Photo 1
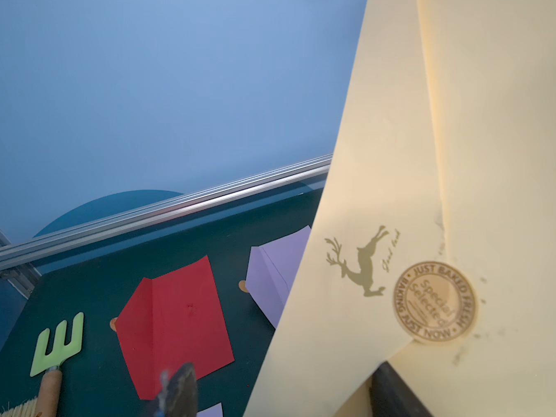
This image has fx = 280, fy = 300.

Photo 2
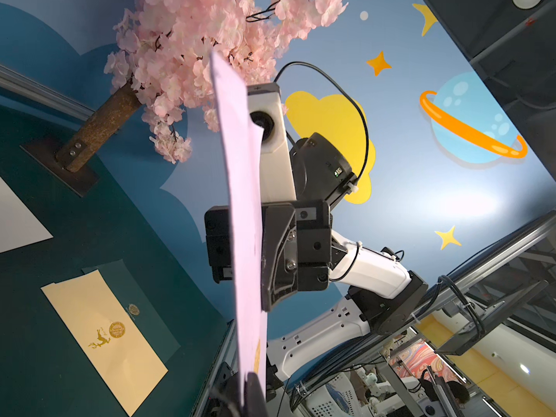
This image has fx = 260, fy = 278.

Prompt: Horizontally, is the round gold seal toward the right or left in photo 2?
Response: Left.

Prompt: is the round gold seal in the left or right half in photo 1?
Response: Right.

